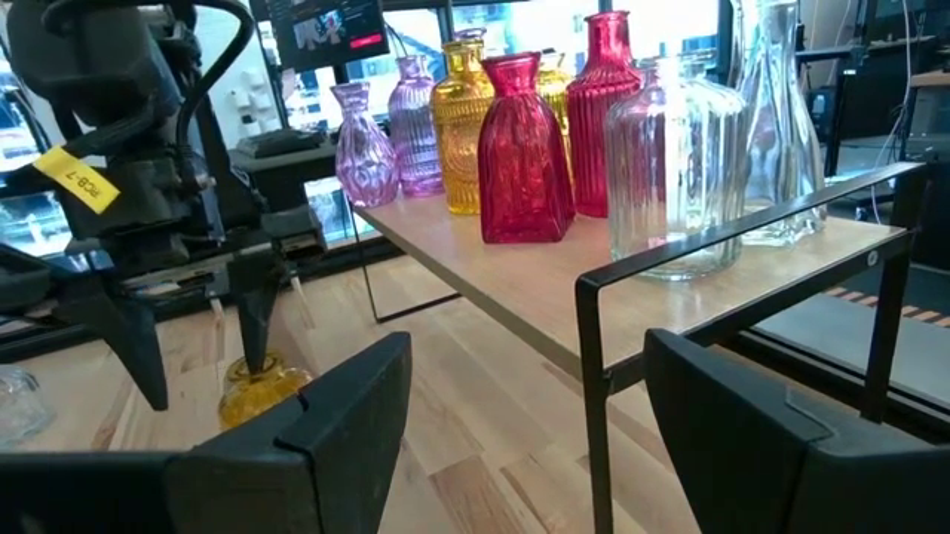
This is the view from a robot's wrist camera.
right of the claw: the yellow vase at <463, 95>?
No.
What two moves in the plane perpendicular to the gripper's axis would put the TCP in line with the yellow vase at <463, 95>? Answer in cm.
It's 2.6cm left and 5.1cm up in the gripper's frame.
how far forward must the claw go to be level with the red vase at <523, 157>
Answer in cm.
Something like 19.7cm.
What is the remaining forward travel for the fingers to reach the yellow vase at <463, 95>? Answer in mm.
That'd be 284mm.
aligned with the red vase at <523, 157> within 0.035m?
Yes.
